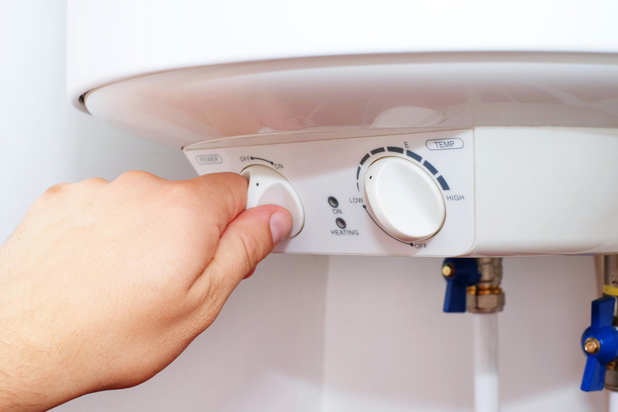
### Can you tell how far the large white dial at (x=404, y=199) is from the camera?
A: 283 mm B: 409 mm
B

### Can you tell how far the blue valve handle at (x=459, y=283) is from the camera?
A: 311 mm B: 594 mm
B

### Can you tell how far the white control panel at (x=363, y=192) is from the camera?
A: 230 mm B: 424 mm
B

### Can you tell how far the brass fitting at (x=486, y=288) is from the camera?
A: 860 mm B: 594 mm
B

